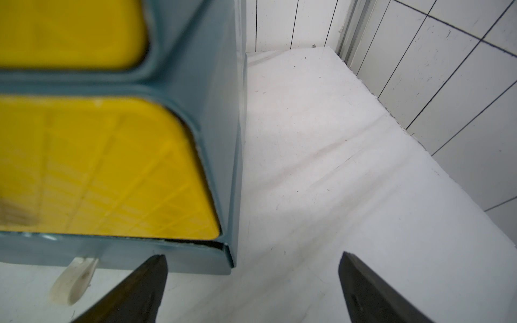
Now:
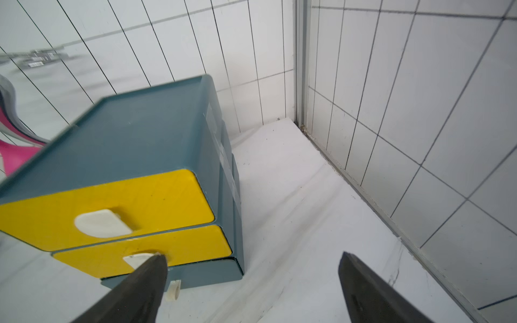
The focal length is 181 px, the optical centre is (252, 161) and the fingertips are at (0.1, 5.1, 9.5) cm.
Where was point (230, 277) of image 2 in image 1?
[210, 268]
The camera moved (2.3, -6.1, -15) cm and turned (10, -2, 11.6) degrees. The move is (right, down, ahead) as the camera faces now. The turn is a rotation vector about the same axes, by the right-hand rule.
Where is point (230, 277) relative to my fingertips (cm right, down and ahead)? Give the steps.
Same point in image 1: (210, 268)
Lens distortion: small, but non-square pixels can throw off triangulation
Depth by eye ≈ 26.6 cm
Right of the camera ≈ -3.2 cm
Down from the camera ≈ 15.9 cm
From the fingertips = (right, down, depth) - fingertips = (-3.2, 15.9, 26.6) - (0.1, 5.1, 9.5) = (-3.3, 10.8, 17.1) cm
Would the fingertips close on that exact spot? no
